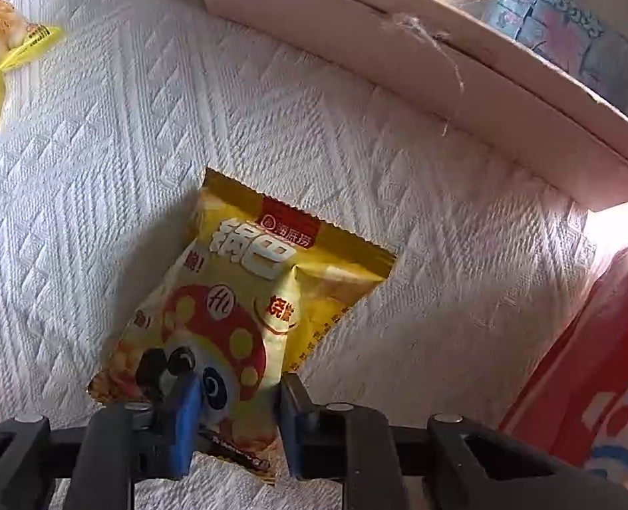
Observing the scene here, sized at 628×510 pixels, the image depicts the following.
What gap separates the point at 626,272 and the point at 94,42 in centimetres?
24.9

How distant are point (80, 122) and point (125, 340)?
102mm

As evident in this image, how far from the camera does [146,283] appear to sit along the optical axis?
19.3 cm

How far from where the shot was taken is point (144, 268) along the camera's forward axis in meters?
0.194

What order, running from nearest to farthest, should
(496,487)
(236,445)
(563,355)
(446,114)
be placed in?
(496,487)
(236,445)
(563,355)
(446,114)

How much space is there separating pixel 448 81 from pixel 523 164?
0.055m

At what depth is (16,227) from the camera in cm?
19.3

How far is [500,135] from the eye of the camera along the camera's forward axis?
19.0 centimetres

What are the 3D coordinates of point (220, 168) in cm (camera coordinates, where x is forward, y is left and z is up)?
(19.9, 3.8, 3.6)

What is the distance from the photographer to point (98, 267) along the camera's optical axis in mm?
193

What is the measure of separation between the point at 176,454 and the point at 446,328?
0.438ft

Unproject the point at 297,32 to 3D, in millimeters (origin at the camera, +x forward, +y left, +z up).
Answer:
(191, 4, 92)

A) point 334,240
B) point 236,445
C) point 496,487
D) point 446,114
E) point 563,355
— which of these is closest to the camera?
point 496,487

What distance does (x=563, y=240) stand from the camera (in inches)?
7.96

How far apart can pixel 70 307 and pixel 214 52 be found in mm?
128

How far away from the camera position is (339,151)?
0.201 metres

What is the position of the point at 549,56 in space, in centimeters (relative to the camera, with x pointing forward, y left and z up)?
(19.2, -10.8, 8.8)

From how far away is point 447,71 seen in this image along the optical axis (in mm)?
167

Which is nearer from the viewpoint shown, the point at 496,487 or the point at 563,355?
the point at 496,487

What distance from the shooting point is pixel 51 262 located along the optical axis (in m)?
0.192

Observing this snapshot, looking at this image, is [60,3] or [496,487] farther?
[60,3]

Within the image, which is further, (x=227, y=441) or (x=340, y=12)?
(x=340, y=12)

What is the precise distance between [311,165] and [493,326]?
10.1 centimetres
